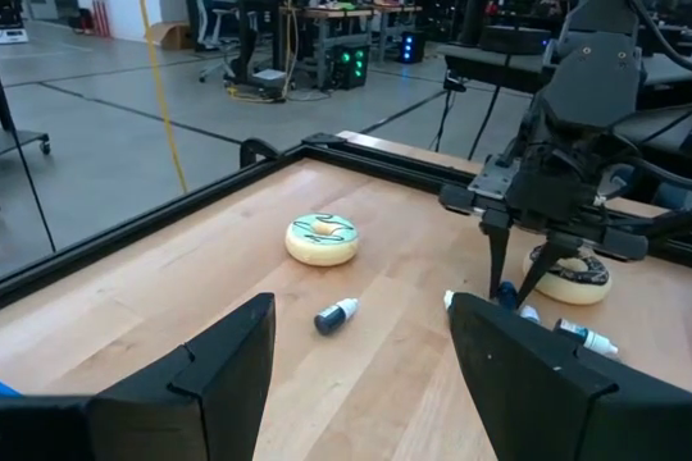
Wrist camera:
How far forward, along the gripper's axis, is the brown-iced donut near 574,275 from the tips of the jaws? roughly 27.6 cm
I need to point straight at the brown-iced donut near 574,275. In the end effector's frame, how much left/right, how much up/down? 23.9 cm right, 12.3 cm down
